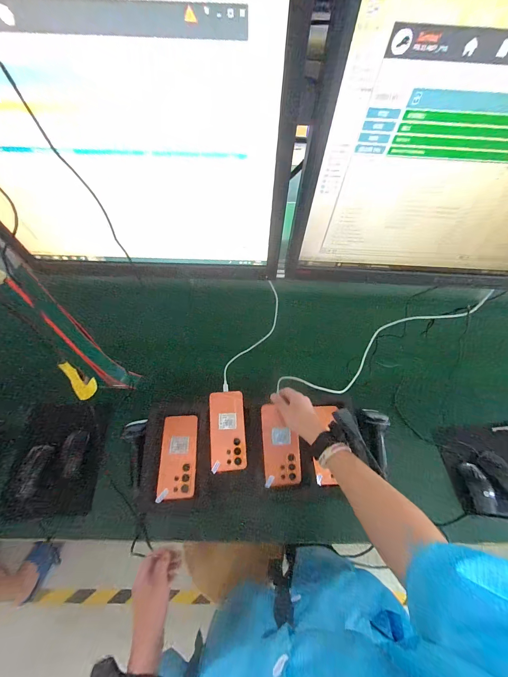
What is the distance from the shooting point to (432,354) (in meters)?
0.728

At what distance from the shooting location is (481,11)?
7.52 inches

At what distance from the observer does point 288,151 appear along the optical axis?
272 mm

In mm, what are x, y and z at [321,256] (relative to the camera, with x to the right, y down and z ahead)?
(97, -118, 393)

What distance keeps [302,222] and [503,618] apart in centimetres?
40.9

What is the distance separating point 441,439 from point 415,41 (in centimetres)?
78.3

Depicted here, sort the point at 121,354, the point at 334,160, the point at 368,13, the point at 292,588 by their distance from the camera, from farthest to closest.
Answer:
the point at 121,354, the point at 292,588, the point at 334,160, the point at 368,13

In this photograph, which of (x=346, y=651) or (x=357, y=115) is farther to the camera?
(x=346, y=651)

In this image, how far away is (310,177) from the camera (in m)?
0.298

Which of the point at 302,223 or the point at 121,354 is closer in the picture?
the point at 302,223

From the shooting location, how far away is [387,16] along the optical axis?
0.634 ft

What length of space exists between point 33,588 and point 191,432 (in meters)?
1.051

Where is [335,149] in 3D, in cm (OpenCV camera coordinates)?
(8.0, -18.5, 27.0)

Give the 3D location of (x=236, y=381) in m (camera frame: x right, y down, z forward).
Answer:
(-0.042, 0.102, 0.658)

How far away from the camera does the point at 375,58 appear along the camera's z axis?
8.37 inches

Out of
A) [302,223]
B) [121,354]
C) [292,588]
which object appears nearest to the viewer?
[302,223]

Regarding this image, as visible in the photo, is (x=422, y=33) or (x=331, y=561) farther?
(x=331, y=561)

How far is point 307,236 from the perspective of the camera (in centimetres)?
36.5

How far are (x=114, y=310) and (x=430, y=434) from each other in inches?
33.93

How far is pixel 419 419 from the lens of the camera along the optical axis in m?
0.744

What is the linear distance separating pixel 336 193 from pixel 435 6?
142mm

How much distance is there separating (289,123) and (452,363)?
70.3 centimetres

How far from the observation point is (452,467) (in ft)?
2.231
